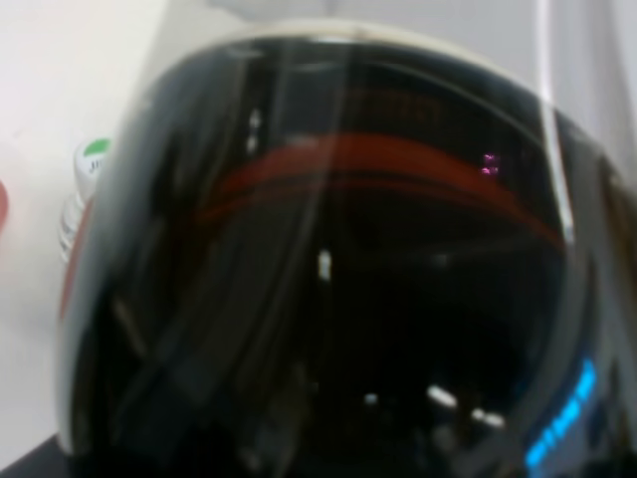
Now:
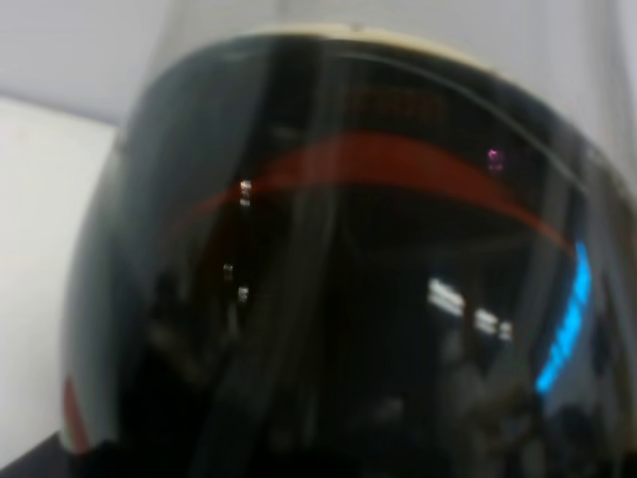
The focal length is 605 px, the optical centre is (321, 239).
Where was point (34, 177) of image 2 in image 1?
[150, 15]
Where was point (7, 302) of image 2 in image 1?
[127, 104]
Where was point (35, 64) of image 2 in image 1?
out of view
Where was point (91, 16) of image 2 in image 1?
out of view
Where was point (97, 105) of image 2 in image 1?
out of view
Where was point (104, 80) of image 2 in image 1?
out of view
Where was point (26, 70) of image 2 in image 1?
out of view
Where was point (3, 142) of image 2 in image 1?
out of view
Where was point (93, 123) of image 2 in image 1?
out of view
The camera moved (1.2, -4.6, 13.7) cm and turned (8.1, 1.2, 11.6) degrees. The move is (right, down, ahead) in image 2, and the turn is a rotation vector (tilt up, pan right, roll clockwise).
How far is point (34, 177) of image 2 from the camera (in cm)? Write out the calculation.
In image 1: (150, 15)
Lens distortion: small
Without the rotation = (150, 15) rotated by (-8.1, -1.2, -11.6) degrees = (111, 145)
Parallax in x = 111 - 34 = 77 px
Pixels from centre = 111 - 321 = -210 px
Depth = (focal length * move right - pixels from centre * move ahead) / parallax = (605 * 1.2 - (-210) * 13.7) / 77 = (726 - (-2877)) / 77 = 3603 / 77 = 46.8 cm
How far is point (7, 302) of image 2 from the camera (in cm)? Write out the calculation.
In image 1: (127, 104)
Lens distortion: small
Without the rotation = (127, 104) rotated by (-8.1, -1.2, -11.6) degrees = (102, 233)
Parallax in x = 102 - 7 = 95 px
Pixels from centre = 102 - 321 = -219 px
Depth = (focal length * move right - pixels from centre * move ahead) / parallax = (605 * 1.2 - (-219) * 13.7) / 95 = (726 - (-3000.3)) / 95 = 3726.3 / 95 = 39.2 cm
